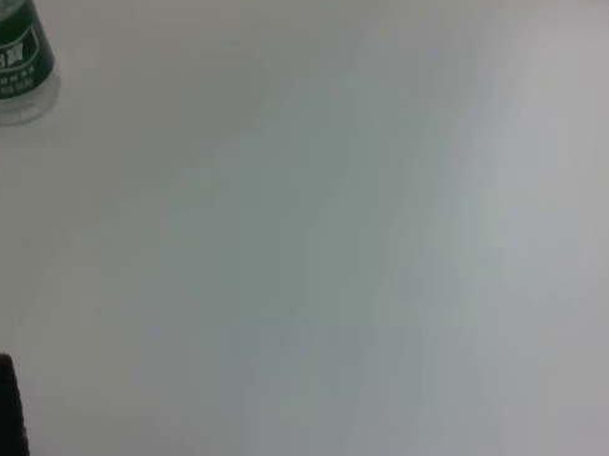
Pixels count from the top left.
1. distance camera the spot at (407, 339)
approximately 374 millimetres
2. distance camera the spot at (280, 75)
approximately 491 millimetres
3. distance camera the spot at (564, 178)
approximately 437 millimetres
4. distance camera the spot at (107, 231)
approximately 415 millimetres
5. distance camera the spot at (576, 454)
approximately 340 millimetres
